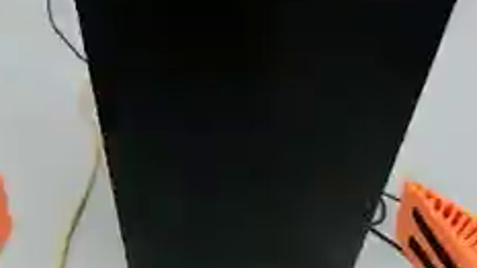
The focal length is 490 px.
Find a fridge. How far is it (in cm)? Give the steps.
Position in the image: (256, 88)
Opposite edges: (86, 59), (442, 43)
Apparent size = √((442 - 86)² + (59 - 43)²) = 356 px
True size ≈ 45.6 cm
Depth = focal length · true size / apparent size = 490 · 45.6 / 356 = 62.8 cm
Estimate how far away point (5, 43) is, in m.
1.687
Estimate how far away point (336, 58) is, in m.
0.634
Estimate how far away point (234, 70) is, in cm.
64.2
